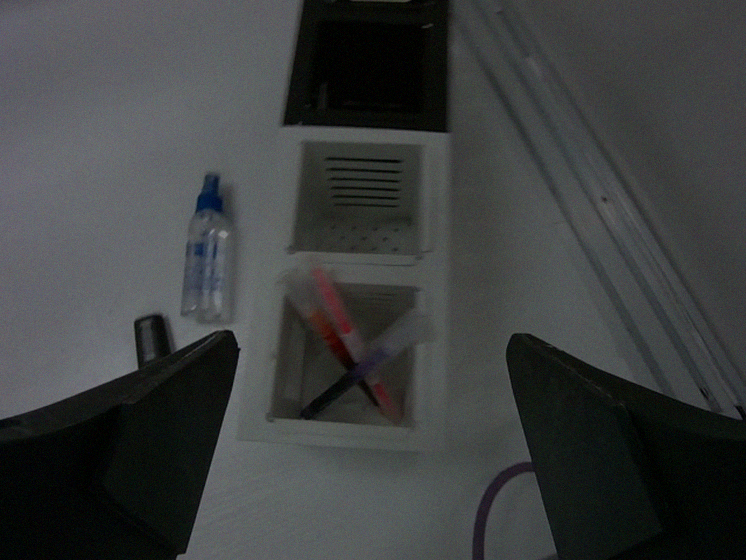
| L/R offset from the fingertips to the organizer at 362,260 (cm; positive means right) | -0.4 |
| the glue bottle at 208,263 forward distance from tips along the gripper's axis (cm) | 17.3 |
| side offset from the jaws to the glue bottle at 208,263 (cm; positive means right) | -13.3 |
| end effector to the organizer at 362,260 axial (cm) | 9.2 |
